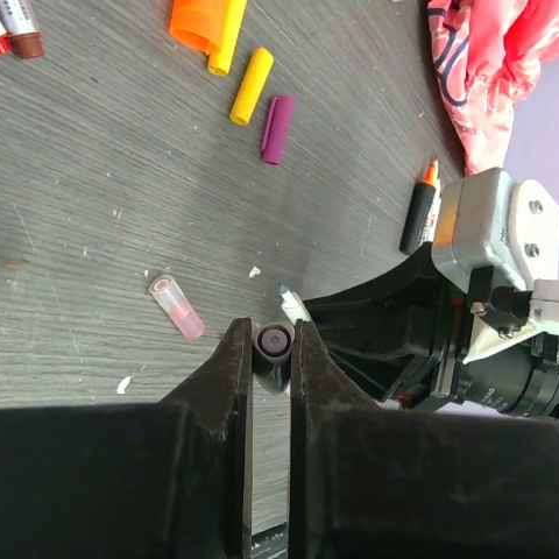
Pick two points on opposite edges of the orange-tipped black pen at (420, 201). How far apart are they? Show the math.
True size ~ 10.9 cm
Edge pixels: (404, 253), (435, 157)
Size in the image = sqrt((435 - 404)**2 + (253 - 157)**2) = 101 px
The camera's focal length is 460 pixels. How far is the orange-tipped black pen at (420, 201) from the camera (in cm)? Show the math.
Distance = focal length * true size / size in the image = 460 * 10.9 / 101 = 49.6 cm
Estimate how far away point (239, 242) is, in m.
0.276
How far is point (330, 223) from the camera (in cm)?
35.2
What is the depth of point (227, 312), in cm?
27.8
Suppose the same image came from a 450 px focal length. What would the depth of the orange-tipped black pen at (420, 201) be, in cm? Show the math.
Distance = focal length * true size / size in the image = 450 * 10.9 / 101 = 48.6 cm
